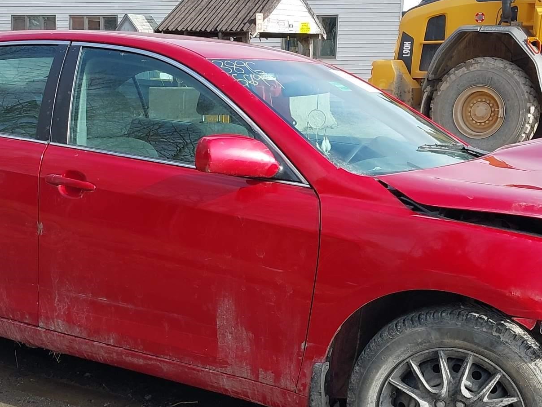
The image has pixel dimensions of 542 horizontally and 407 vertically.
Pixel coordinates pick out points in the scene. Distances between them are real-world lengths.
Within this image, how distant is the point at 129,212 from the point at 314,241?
0.84 metres

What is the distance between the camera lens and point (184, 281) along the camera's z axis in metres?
3.65

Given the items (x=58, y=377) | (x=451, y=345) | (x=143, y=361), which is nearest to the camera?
(x=451, y=345)

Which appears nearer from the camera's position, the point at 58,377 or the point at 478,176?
the point at 478,176

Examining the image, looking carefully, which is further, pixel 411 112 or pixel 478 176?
pixel 411 112

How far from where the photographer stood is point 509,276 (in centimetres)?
309

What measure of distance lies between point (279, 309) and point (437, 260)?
67 cm

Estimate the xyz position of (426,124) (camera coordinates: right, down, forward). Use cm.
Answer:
(79, -40, 461)

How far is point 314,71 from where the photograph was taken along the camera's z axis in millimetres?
4381

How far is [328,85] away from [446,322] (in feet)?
4.88

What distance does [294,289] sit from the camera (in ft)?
11.3

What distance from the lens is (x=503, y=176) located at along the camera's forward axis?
3649 millimetres

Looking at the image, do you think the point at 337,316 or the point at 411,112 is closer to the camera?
the point at 337,316

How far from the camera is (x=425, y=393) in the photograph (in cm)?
328

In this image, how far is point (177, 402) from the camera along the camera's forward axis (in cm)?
424

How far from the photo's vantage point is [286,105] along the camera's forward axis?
12.4 feet

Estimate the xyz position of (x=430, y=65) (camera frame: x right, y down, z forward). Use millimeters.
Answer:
(2354, -2024, 13448)

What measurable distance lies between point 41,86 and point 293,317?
1.69m

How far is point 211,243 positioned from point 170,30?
15637 mm

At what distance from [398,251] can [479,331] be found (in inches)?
15.8

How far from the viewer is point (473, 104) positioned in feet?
42.3

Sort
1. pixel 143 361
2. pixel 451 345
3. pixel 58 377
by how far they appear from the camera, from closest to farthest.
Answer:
pixel 451 345 < pixel 143 361 < pixel 58 377

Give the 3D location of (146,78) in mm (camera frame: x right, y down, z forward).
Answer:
(-548, -548, 3978)
